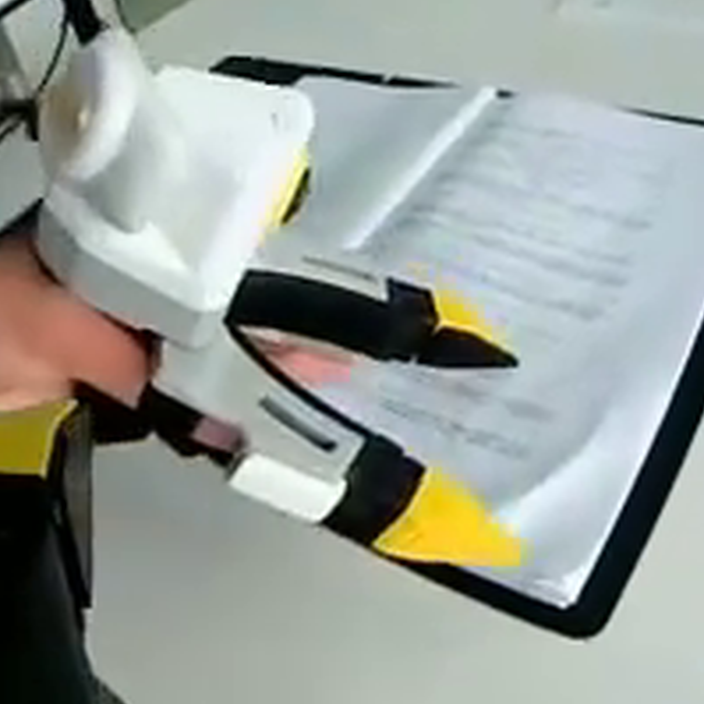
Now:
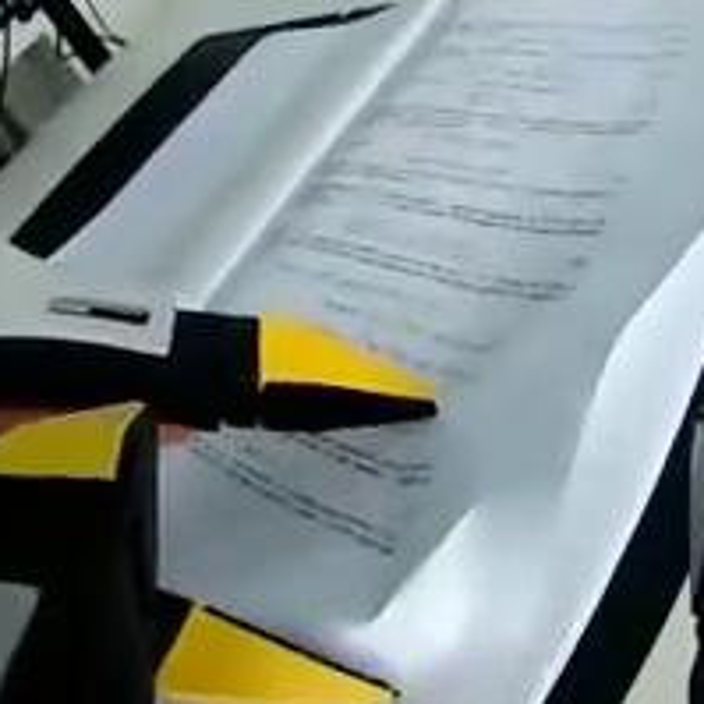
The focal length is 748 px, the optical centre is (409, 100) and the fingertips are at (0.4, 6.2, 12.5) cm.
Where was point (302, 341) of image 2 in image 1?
[456, 306]
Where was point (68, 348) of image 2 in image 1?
[325, 289]
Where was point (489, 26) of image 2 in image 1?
[535, 130]
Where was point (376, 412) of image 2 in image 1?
[488, 361]
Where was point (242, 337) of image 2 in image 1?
[423, 299]
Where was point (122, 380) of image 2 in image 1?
[351, 317]
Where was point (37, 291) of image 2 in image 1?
[293, 246]
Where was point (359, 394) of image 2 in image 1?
[488, 346]
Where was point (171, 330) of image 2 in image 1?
[386, 288]
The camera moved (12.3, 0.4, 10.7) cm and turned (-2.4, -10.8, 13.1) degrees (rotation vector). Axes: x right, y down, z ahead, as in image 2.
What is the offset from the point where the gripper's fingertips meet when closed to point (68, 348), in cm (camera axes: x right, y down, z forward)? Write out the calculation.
Match in image 1: (325, 289)
Lens distortion: too large to triangulate
Depth by eye ≈ 16.0 cm
Right of the camera ≈ -8.2 cm
Down from the camera ≈ 6.0 cm
From the fingertips = (right, down, depth) − fingertips = (-8.2, 6.0, 16.0) − (0.4, 6.2, 12.5) = (-8.6, -0.2, 3.5) cm
Between the fingers? no
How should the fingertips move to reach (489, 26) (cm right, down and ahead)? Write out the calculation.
Match in image 1: (535, 130)
Lens distortion: small
With the camera's turn undone = (535, 130) rotated by (2.4, 10.8, -13.1) degrees = (685, 52)
Parallax in x = 685 − 489 = 196 px
Pixels from centre = 685 − 409 = 276 px
Depth = (focal length × move right − pixels from centre × move ahead) ÷ parallax = (748 × 12.3 − 276 × 10.7) ÷ 196 = (9200.4 − 2953.2) ÷ 196 = 6247.2 ÷ 196 = 31.9 cm
Right of the camera = (x − centre x) × depth ÷ focal length = (489 − 409) × 31.9 ÷ 748 = 3.4 cm
Down from the camera = (y − centre y) × depth ÷ focal length = (26 − 100) × 31.9 ÷ 748 = -3.2 cm
From the fingertips = (right, down, depth) − fingertips = (3.4, -3.2, 31.9) − (0.4, 6.2, 12.5) = (3.0, -9.4, 19.4) cm
Between the fingers? no
